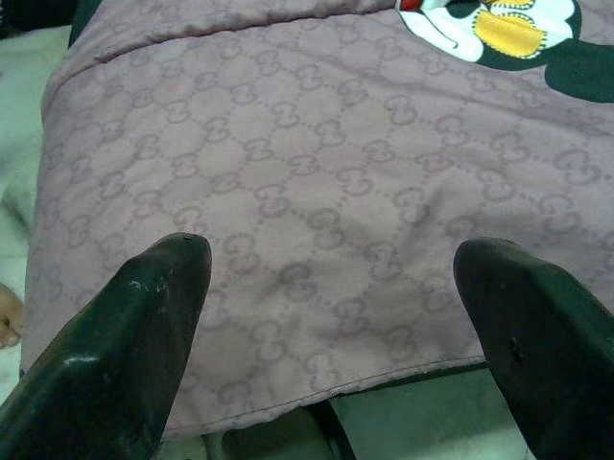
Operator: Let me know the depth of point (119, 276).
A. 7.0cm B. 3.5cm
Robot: A
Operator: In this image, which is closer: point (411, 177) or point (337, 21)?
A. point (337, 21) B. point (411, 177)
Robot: B
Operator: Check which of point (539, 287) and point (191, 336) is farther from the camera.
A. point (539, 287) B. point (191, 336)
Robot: B
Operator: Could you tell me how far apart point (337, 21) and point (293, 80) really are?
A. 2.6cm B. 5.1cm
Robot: B
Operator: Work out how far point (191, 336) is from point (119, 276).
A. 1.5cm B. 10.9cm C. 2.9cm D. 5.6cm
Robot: C
